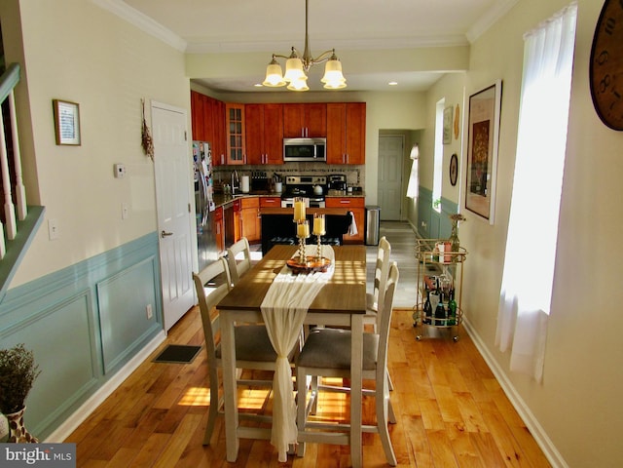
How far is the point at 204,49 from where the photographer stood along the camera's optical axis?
421cm

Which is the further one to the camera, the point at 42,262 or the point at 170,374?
the point at 170,374

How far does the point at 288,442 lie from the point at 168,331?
2.10 m

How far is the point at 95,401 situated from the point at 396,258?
4.66 metres

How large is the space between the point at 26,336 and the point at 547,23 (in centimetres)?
307

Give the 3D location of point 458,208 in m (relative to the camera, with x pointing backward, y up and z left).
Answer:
(-4.43, 0.26, -1.48)

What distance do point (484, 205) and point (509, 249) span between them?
0.84m

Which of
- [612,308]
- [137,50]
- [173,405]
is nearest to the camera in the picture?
[612,308]

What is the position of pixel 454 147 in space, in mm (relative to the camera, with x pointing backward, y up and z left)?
(-5152, 1007, -1667)

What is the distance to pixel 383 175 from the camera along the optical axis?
10.0 metres

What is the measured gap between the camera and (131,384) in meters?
3.07

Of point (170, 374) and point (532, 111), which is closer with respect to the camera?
point (532, 111)

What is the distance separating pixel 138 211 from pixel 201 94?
141 inches

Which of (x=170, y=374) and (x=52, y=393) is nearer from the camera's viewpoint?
(x=52, y=393)

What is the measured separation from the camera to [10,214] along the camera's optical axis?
211 cm

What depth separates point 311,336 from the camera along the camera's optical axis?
248 cm

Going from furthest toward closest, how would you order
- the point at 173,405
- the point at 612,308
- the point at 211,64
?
the point at 211,64
the point at 173,405
the point at 612,308

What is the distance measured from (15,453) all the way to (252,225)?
5875 mm

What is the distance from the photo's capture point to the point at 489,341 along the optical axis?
3373mm

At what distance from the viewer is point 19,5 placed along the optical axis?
2.16 m

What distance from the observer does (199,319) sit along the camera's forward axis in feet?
14.0

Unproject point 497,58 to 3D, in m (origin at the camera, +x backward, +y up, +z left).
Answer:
(-3.24, 1.29, -1.37)

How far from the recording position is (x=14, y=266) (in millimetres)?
2074
